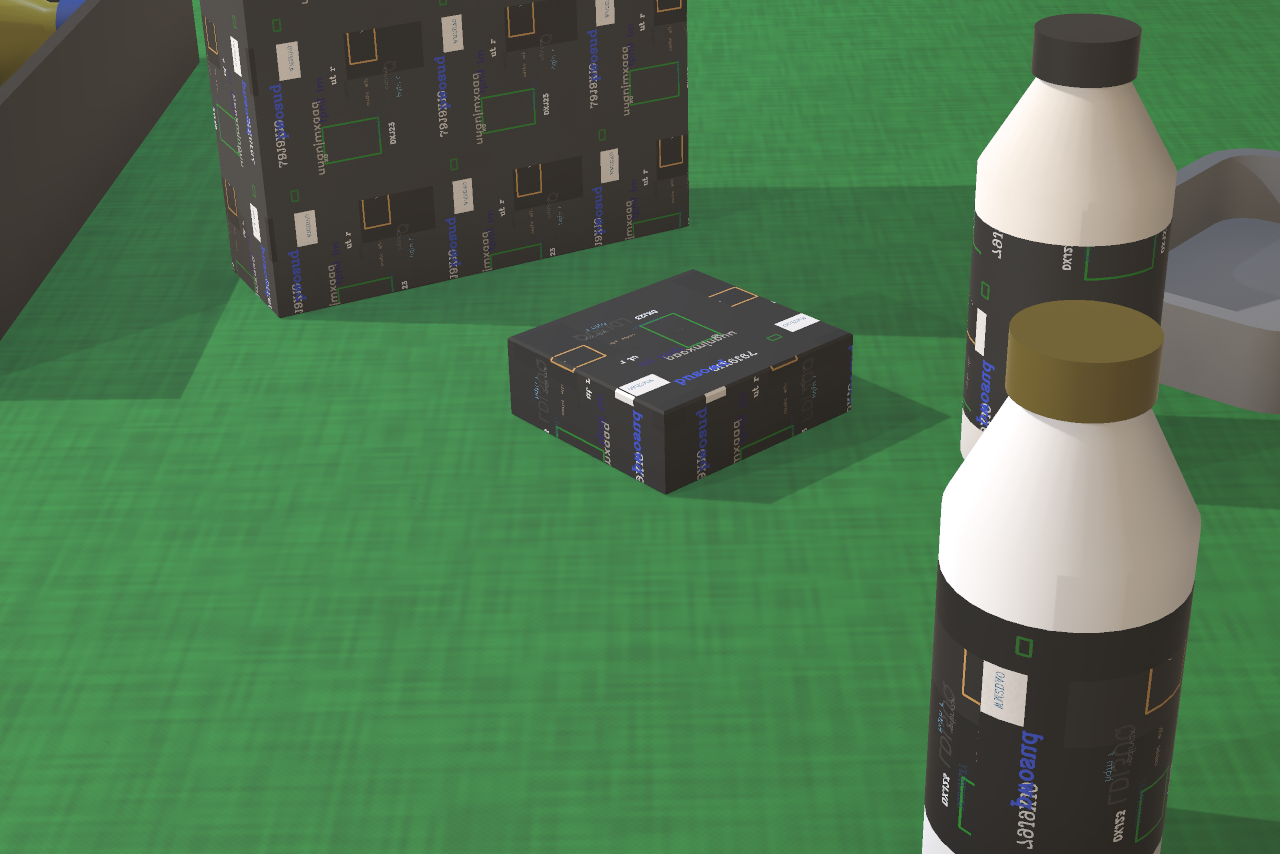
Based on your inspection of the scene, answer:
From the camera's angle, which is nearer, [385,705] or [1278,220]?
[385,705]

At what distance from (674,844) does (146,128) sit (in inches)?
22.33

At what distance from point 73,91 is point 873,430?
375 millimetres

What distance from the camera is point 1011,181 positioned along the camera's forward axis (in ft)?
1.870

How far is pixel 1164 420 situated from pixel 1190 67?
391 mm

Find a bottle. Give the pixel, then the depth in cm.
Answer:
(1062, 601), 39.1 cm

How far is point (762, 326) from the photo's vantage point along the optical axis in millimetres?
649

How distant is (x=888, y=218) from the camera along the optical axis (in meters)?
0.810

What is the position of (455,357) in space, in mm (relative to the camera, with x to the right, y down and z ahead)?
(-65, -24, 700)

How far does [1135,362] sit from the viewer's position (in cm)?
38.1

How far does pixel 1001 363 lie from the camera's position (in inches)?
23.38

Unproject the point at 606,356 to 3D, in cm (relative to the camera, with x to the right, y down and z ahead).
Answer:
(-1.1, -2.2, 63.1)

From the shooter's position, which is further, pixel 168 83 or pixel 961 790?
pixel 168 83

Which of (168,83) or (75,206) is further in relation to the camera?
(168,83)

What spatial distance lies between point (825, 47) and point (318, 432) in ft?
1.532

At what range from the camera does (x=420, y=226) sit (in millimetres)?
746

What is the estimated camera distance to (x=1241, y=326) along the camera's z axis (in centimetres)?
64.2

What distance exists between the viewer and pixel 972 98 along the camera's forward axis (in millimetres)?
945
